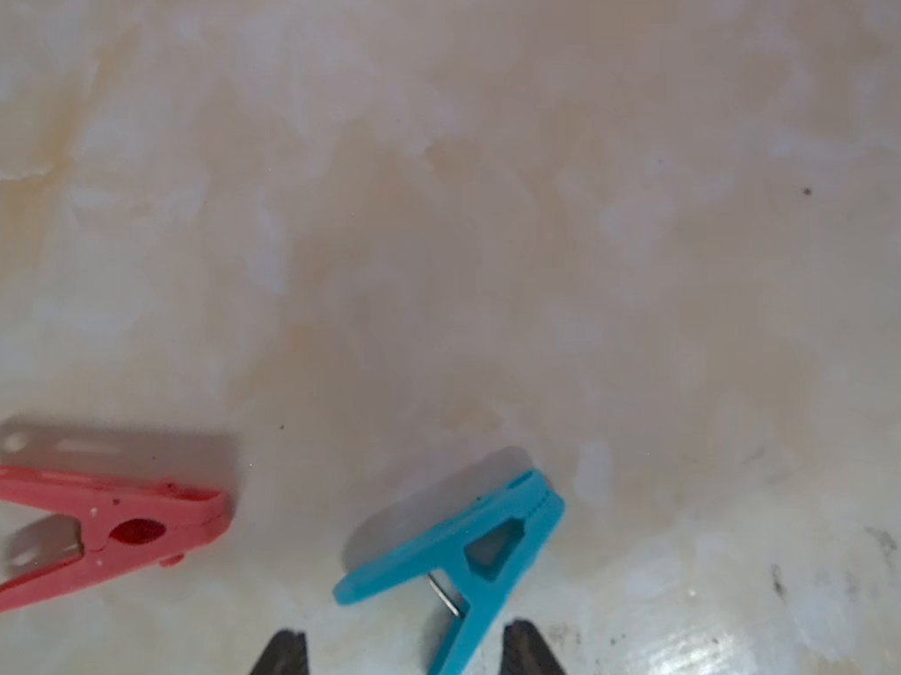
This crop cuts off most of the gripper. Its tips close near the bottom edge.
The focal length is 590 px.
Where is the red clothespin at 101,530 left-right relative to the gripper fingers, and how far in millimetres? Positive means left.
66
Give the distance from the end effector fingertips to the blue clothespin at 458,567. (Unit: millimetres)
30
